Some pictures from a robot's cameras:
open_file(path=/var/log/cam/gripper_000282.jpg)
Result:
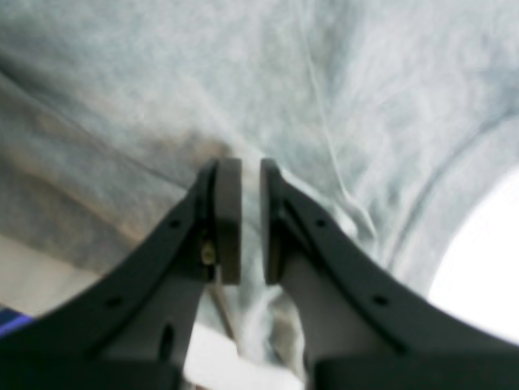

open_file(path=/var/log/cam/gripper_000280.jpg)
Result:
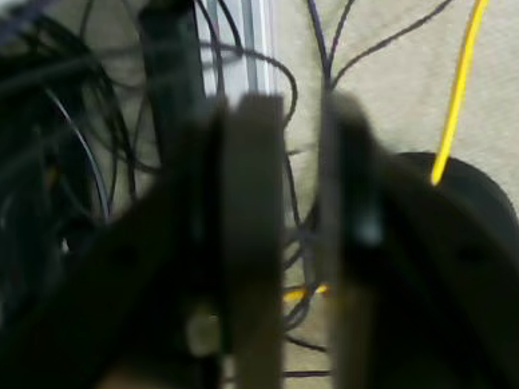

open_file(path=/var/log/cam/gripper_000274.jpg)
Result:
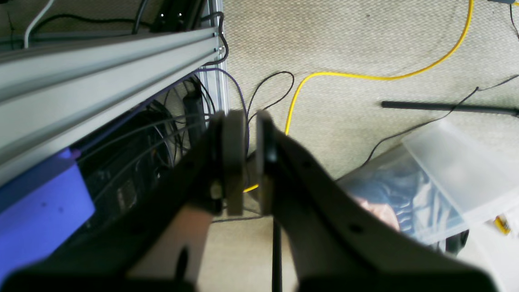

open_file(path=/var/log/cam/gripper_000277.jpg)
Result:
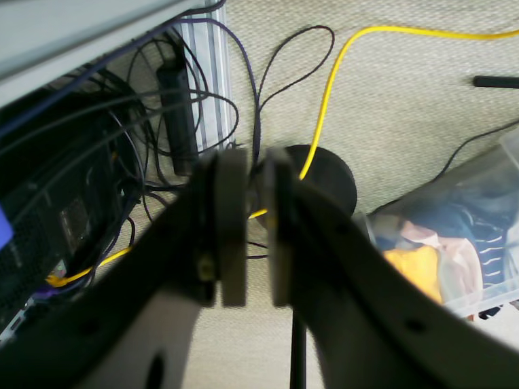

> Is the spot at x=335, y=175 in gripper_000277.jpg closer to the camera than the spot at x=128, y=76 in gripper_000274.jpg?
No.
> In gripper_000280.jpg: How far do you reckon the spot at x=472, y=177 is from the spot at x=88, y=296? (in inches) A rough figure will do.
Roughly 25 inches.
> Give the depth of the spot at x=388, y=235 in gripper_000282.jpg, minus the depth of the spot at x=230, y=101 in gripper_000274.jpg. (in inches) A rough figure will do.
-20 inches.
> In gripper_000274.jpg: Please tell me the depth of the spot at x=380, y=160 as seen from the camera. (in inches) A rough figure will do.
Roughly 28 inches.
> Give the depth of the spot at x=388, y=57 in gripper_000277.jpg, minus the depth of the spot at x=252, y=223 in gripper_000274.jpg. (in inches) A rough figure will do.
-12 inches.
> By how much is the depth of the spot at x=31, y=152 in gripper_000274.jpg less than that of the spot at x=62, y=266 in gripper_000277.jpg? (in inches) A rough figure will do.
16 inches.
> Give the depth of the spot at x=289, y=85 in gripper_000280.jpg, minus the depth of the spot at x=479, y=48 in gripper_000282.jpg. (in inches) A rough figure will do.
20 inches.
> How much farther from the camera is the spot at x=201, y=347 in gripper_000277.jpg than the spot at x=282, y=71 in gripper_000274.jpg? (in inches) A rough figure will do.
20 inches.
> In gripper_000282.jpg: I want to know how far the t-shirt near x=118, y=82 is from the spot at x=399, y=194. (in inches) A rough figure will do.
Roughly 6 inches.
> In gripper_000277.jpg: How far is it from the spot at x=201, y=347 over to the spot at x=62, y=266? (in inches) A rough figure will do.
Roughly 27 inches.
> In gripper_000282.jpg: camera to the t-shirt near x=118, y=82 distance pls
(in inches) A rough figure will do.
Roughly 6 inches.
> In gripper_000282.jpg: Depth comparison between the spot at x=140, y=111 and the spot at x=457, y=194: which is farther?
The spot at x=457, y=194.
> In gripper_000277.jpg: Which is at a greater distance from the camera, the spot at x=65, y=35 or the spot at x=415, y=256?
The spot at x=415, y=256.
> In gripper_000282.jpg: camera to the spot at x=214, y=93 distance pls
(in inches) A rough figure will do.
Roughly 6 inches.
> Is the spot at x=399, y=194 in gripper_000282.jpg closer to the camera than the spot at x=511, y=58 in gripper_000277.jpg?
Yes.
